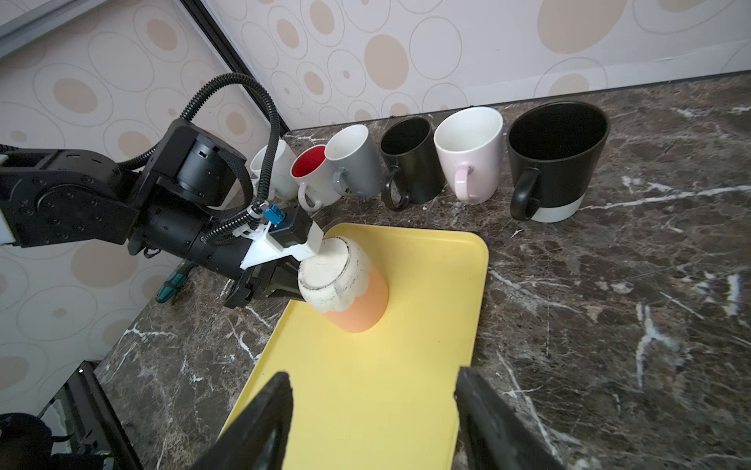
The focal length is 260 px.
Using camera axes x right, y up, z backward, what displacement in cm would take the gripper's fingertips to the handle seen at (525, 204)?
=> 15.3, 7.6, -17.0
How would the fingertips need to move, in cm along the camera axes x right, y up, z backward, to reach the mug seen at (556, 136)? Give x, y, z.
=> 21.3, 15.5, -21.1
